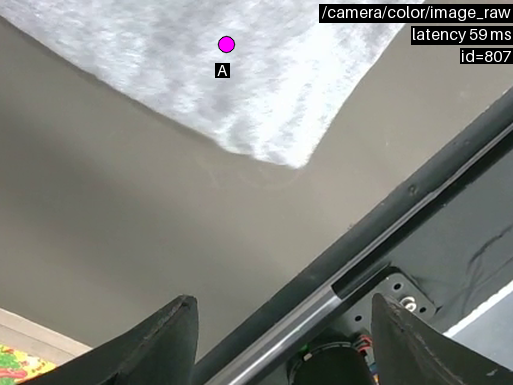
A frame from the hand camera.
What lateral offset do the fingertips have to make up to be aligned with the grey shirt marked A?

left: 3 cm

